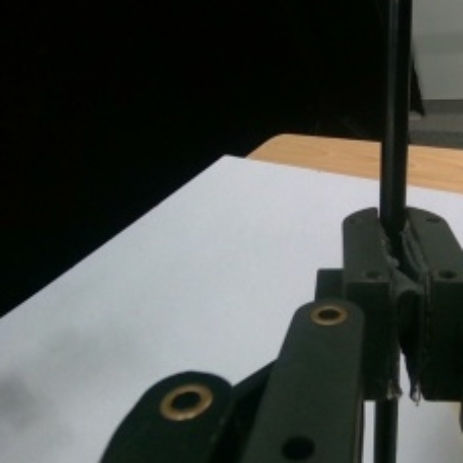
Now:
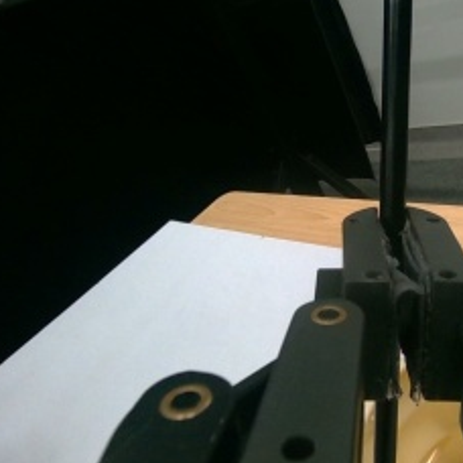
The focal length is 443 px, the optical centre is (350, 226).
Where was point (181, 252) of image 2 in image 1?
[237, 182]
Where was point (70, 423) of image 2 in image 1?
[142, 316]
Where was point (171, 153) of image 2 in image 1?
[216, 100]
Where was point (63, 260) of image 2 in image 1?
[111, 193]
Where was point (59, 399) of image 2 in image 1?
[130, 297]
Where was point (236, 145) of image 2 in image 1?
[277, 98]
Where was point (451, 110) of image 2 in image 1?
out of view
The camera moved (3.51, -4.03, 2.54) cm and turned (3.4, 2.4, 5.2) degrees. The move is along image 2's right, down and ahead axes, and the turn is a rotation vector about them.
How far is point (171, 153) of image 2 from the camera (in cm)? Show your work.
Same point in image 1: (216, 100)
Lens distortion: small
With the camera's turn undone = (216, 100) rotated by (-3.4, -2.4, -5.2) degrees = (188, 140)
Parallax in x = 188 − 171 = 17 px
Pixels from centre = 188 − 350 = -162 px
Depth = (focal length × move right − pixels from centre × move ahead) / parallax = (443 × 3.51 − (-162) × 2.54) / 17 = (1554.93 − (-411.48)) / 17 = 1966.41 / 17 = 115.7 cm
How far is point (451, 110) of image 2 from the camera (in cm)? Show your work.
Same point in image 1: out of view, so can't triangulate
Depth by eye ≈ 173.4 cm
